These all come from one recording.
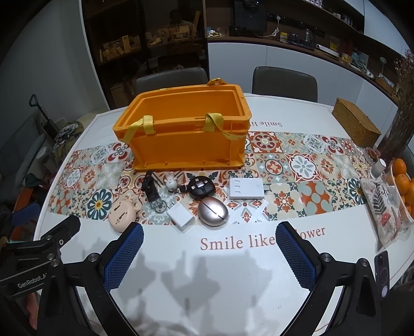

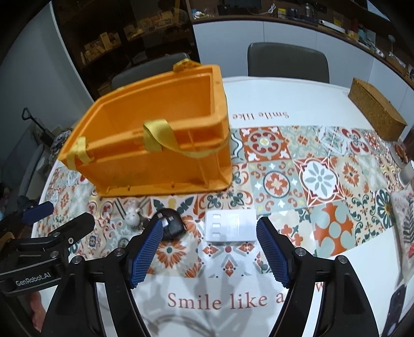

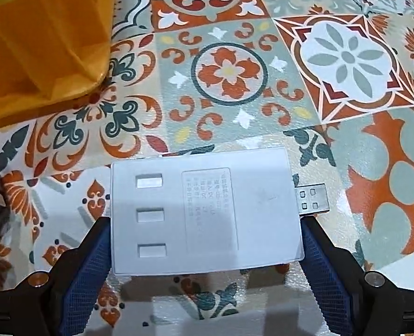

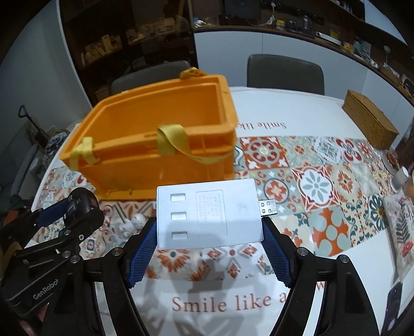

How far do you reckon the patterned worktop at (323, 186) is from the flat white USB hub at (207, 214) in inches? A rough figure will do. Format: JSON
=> {"result_in": 11}
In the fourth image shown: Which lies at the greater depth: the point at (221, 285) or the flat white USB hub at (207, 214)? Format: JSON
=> {"result": "point at (221, 285)"}
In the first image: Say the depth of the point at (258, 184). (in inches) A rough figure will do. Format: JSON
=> {"result_in": 13}
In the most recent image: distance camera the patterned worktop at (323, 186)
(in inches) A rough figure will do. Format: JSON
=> {"result_in": 10}
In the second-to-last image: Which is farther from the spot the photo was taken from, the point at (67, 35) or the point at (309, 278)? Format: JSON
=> {"result": "point at (67, 35)"}
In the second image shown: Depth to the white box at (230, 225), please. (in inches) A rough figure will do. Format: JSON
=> {"result_in": 9}
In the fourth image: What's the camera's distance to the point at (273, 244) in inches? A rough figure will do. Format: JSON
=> {"result_in": 3}
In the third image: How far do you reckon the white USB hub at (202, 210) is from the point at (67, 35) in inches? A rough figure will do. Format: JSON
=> {"result_in": 5}
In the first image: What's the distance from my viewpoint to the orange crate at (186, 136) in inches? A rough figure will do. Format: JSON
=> {"result_in": 12}
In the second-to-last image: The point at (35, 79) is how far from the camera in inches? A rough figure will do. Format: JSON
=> {"result_in": 6}
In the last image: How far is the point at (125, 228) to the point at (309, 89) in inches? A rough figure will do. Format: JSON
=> {"result_in": 32}
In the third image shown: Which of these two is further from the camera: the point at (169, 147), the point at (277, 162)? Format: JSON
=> {"result": "point at (169, 147)"}
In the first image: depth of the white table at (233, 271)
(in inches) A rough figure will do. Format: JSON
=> {"result_in": 10}
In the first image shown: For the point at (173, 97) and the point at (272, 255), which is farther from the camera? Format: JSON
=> {"result": "point at (173, 97)"}
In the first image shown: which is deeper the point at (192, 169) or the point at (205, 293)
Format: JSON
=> {"result": "point at (192, 169)"}
